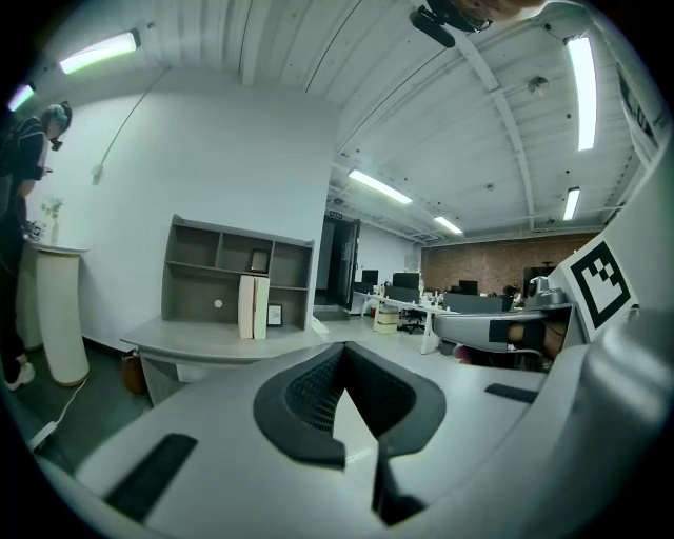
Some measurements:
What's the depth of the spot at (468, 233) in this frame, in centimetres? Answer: 401.6 centimetres
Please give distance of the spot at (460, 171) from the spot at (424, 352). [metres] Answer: 2.833 metres
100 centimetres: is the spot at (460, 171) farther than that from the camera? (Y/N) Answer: Y
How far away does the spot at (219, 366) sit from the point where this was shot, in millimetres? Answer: 533 millimetres
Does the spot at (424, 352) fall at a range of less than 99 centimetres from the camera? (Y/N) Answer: N
